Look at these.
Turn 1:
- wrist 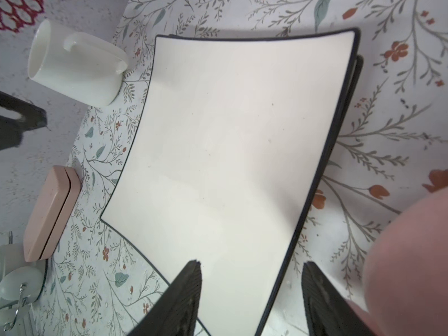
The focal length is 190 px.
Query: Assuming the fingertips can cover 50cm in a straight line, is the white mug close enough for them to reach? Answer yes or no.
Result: yes
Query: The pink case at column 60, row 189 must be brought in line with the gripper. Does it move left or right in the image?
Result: right
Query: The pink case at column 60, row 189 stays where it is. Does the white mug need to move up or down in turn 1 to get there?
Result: down
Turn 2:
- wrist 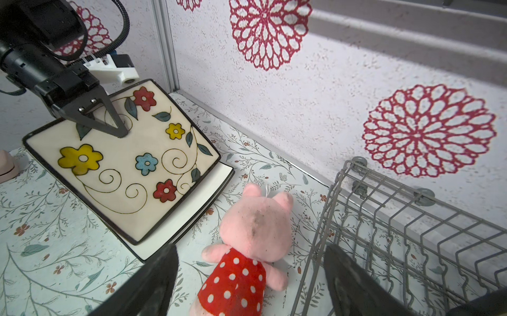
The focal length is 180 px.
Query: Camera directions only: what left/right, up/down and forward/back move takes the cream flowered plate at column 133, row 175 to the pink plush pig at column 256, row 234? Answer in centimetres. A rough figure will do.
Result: 21cm right; 7cm down; 5cm back
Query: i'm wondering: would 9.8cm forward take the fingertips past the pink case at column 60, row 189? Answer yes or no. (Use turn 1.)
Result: no
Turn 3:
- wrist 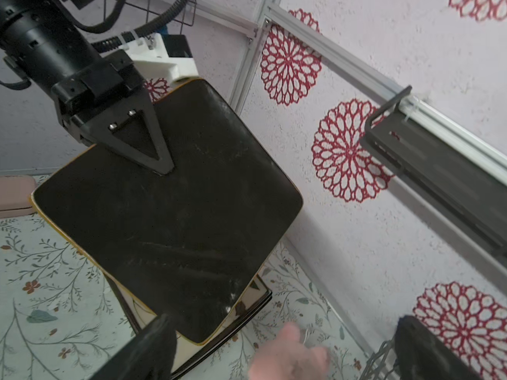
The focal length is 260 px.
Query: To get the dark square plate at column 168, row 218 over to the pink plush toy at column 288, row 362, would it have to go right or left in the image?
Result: right
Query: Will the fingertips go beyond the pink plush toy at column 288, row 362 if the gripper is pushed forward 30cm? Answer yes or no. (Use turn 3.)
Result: yes
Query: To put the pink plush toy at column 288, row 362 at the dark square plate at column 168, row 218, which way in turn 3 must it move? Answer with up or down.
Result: up
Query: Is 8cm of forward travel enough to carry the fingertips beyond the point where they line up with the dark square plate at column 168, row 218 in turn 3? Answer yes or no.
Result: no
